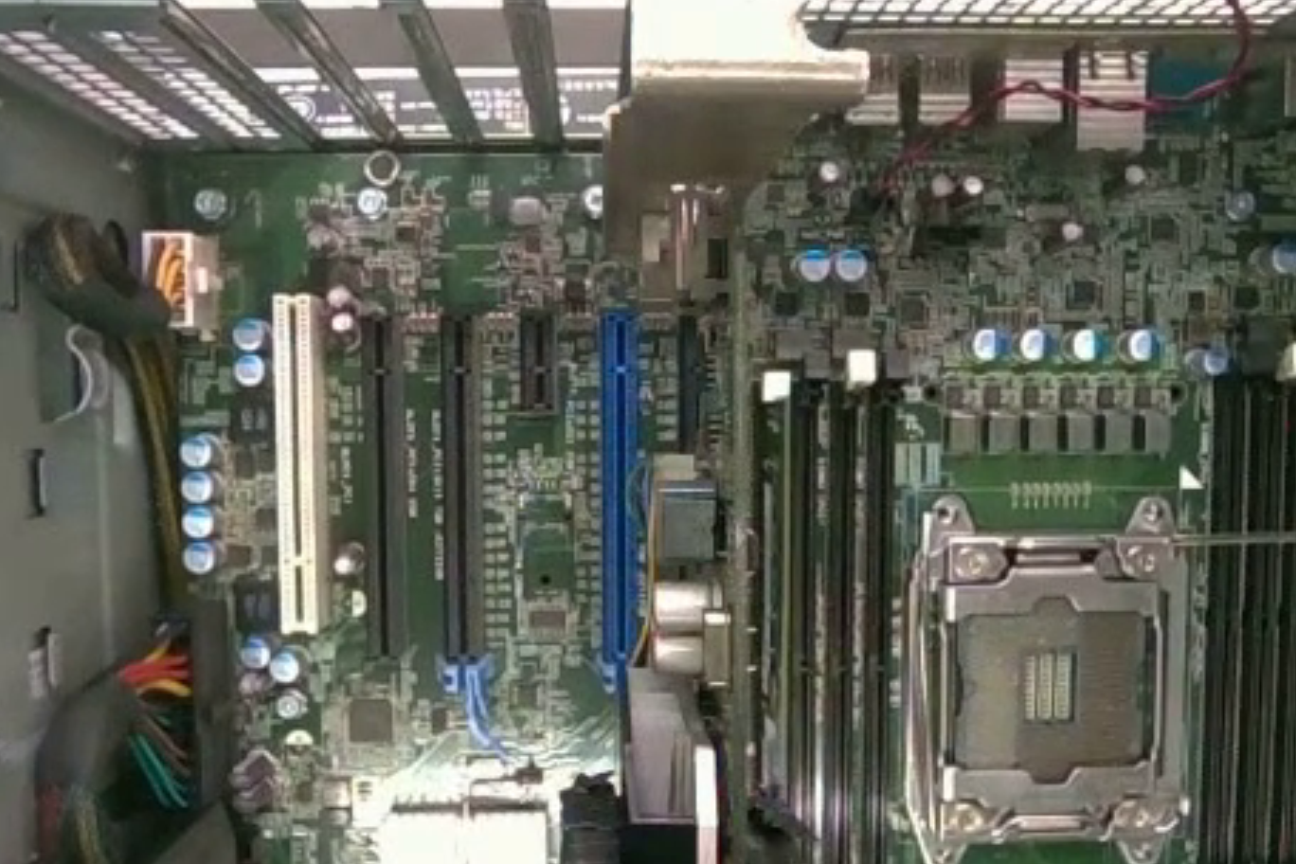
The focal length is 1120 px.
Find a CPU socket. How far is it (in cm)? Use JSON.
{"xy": [1044, 663], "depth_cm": 30.0}
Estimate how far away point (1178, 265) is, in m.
0.296
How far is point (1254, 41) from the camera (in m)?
0.267
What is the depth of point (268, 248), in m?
0.290
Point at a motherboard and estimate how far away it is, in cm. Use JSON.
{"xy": [1001, 424], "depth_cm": 29.3}
